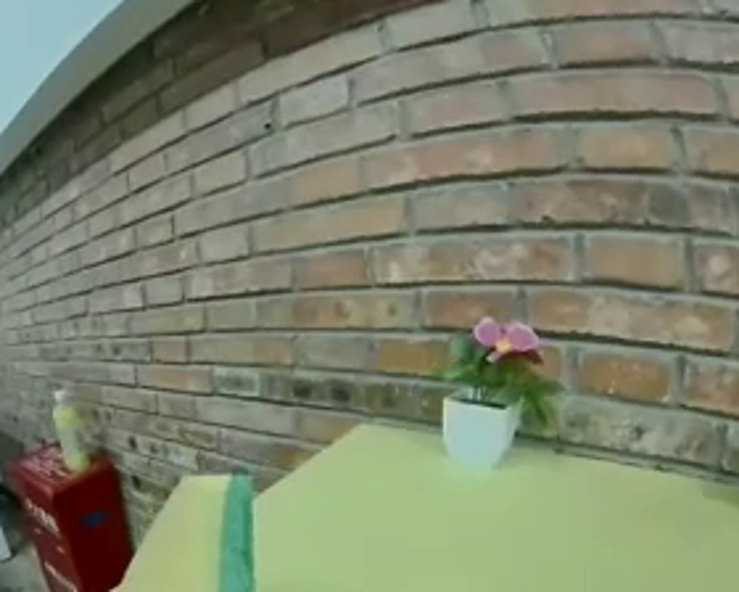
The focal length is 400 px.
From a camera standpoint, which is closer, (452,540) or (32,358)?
(452,540)

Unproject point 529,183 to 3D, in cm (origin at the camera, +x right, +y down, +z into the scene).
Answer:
(17.8, -12.6, 48.5)

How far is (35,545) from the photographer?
0.745m

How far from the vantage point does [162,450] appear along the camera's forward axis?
0.732 metres

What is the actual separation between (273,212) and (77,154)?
59.1cm

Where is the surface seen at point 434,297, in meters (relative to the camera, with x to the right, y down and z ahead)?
(0.078, 0.001, 0.528)

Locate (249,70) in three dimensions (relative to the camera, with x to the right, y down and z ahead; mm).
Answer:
(-155, -358, 611)

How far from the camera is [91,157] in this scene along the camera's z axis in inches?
30.63

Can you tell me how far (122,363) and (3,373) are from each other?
3.021ft

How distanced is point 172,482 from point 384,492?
60.4 cm

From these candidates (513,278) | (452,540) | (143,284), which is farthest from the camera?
(143,284)

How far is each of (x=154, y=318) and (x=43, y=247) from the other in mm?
527

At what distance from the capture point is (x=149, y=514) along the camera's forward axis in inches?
30.14

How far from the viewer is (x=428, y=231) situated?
1.735ft

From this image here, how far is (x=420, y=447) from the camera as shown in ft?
1.543

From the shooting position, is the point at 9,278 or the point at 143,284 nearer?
the point at 143,284

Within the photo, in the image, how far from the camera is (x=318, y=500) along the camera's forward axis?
33.0 cm

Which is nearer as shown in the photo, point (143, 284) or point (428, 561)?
point (428, 561)

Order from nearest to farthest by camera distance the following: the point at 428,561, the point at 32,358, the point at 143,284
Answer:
the point at 428,561, the point at 143,284, the point at 32,358

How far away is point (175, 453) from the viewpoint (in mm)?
715

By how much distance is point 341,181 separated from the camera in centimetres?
56.7

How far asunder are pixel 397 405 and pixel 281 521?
276mm

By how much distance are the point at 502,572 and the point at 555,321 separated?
0.970 feet
